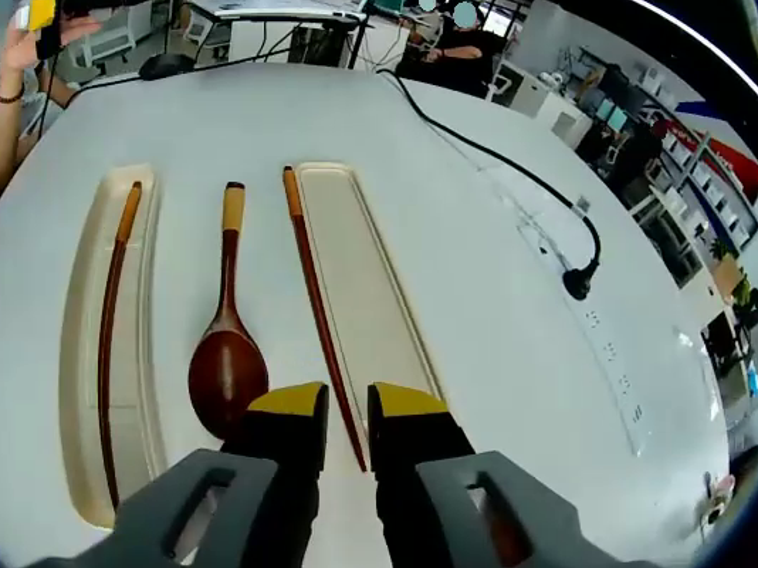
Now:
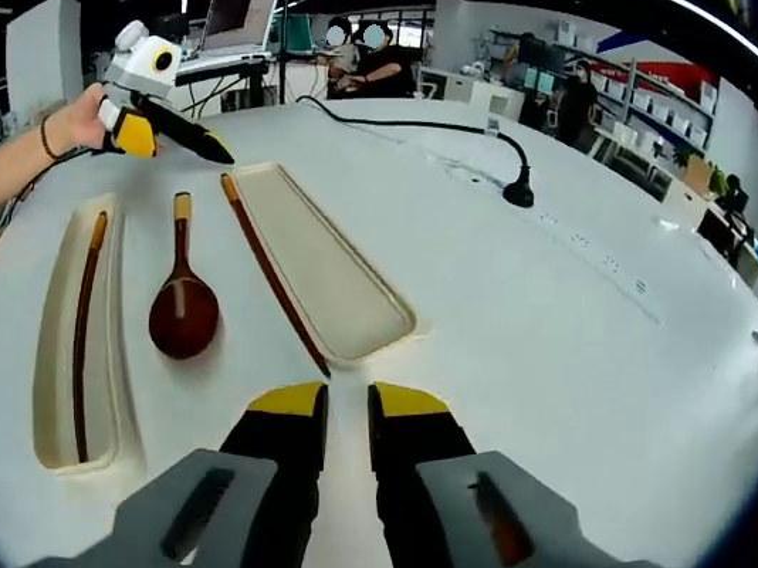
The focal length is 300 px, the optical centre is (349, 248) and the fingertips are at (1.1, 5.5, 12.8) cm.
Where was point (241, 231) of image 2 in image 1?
[298, 260]
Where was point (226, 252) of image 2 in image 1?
[276, 280]
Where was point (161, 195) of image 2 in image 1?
[209, 168]
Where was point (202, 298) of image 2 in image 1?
[250, 366]
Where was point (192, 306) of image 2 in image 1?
[240, 376]
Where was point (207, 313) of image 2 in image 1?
[255, 384]
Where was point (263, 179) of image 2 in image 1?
[331, 186]
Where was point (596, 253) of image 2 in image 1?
[617, 369]
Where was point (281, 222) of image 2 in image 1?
[345, 263]
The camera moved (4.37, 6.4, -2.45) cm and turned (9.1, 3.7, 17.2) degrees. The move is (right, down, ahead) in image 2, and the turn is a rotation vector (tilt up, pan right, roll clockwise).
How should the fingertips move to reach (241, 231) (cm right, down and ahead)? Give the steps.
Same point in image 1: (298, 260)
Lens distortion: small
With the camera's turn undone = (298, 260) rotated by (-9.1, -3.7, -17.2) degrees = (290, 326)
Disparity in y = 326 - 231 = 95 px
Pixels from centre = 326 - 248 = 78 px
Depth = (focal length · move down - pixels from centre · move ahead) / disparity = (300 · 6.4 - 78 · (-2.45)) / 95 = (1920 - (-191.1)) / 95 = 2111.1 / 95 = 22.2 cm
Right of the camera ≈ -8.4 cm
Down from the camera ≈ -1.4 cm
From the fingertips = (right, down, depth) - fingertips = (-8.4, -1.4, 22.2) - (1.1, 5.5, 12.8) = (-9.5, -6.9, 9.4) cm
Between the fingers? no
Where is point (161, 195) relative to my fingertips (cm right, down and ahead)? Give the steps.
Same point in image 1: (209, 168)
Lens distortion: too large to triangulate
Depth by eye ≈ 25.6 cm
Right of the camera ≈ -19.0 cm
Down from the camera ≈ -5.4 cm
From the fingertips = (right, down, depth) - fingertips = (-19.0, -5.4, 25.6) - (1.1, 5.5, 12.8) = (-20.1, -10.9, 12.8) cm
Between the fingers? no
